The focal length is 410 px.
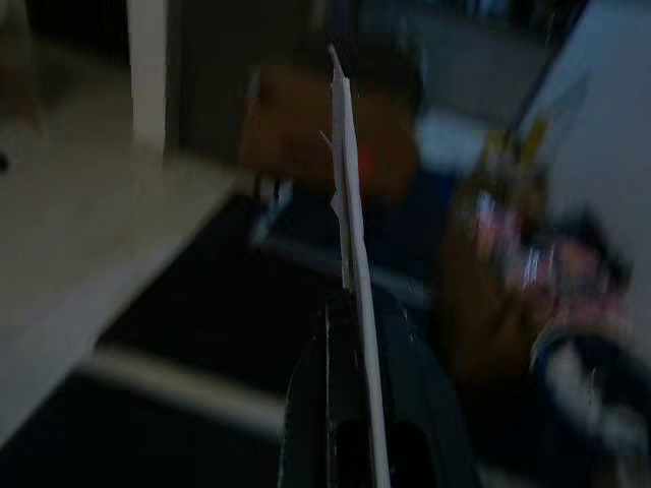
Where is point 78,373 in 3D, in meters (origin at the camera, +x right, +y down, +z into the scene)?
(-0.554, 0.295, 0.912)

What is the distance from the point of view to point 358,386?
0.227 ft

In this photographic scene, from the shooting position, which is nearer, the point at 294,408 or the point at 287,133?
the point at 294,408

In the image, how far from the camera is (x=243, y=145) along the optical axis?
3.215ft

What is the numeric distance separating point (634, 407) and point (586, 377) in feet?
0.32

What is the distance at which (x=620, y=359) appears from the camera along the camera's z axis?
0.93m

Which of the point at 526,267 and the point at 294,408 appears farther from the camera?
the point at 526,267

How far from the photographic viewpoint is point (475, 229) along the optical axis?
3.779 ft

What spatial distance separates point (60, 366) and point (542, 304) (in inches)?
44.68

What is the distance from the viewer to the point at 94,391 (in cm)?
88.4

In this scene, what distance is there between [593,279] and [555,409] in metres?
0.37

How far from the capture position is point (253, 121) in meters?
0.94

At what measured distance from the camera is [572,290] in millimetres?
1006

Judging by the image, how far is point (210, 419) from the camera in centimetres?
87.2

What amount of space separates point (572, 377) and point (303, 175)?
0.79 metres

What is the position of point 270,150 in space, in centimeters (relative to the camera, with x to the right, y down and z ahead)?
(-13.7, -21.7, 98.7)

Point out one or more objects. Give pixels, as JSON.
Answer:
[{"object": "sheet", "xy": [348, 204]}]
